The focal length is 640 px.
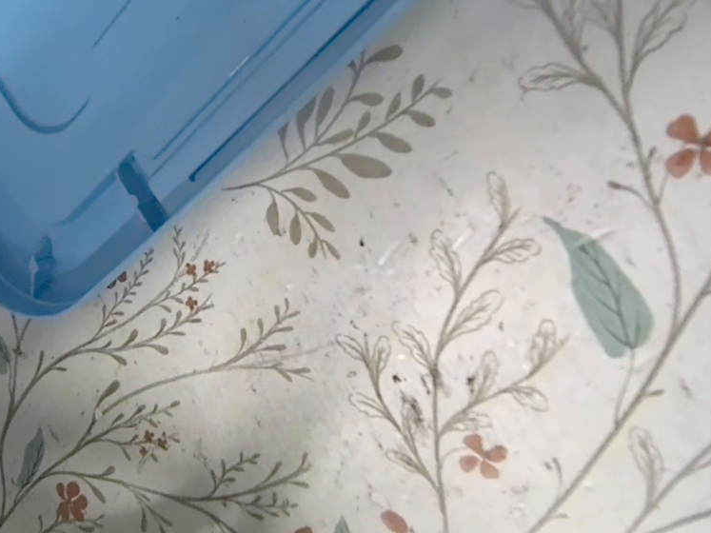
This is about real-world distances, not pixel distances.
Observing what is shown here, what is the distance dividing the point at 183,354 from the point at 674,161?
143mm

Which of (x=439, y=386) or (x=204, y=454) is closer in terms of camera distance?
(x=439, y=386)

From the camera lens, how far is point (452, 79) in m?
0.165

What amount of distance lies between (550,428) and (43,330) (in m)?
0.169

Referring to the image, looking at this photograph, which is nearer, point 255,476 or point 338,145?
point 338,145

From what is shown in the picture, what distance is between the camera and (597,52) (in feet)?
0.510

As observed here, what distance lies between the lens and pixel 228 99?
0.175m

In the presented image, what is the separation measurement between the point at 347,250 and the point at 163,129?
0.211ft

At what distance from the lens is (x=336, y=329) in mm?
186

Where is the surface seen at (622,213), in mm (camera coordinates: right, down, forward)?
(60, -12, 160)

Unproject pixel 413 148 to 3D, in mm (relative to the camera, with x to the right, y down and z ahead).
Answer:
(13, -29, 171)

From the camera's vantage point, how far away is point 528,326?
0.171 m

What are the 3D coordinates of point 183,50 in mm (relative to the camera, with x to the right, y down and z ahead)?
(-50, -58, 177)

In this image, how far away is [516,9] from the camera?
0.520 ft

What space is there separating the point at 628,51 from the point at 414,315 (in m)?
0.077

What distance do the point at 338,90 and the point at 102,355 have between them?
11.8 centimetres

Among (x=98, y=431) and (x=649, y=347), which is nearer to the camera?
(x=649, y=347)

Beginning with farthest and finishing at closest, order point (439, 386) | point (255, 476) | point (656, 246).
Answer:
point (255, 476), point (439, 386), point (656, 246)

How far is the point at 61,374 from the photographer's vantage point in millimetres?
220

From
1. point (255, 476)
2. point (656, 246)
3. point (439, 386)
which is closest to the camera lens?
point (656, 246)

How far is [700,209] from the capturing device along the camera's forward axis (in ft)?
0.511

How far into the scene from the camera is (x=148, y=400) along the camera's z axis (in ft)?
0.689

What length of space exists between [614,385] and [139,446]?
5.82 inches
